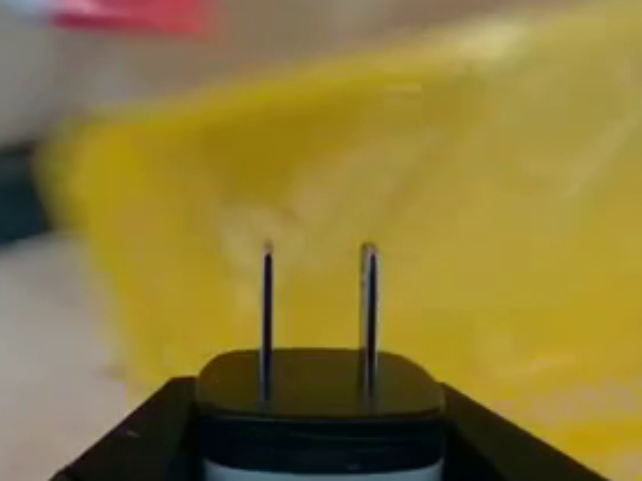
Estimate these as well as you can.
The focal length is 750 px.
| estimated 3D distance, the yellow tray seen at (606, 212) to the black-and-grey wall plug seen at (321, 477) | 133 mm |
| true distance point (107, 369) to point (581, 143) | 128 mm |
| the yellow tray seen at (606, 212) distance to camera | 189 mm |
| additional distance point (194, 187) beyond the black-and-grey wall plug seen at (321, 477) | 84 mm |
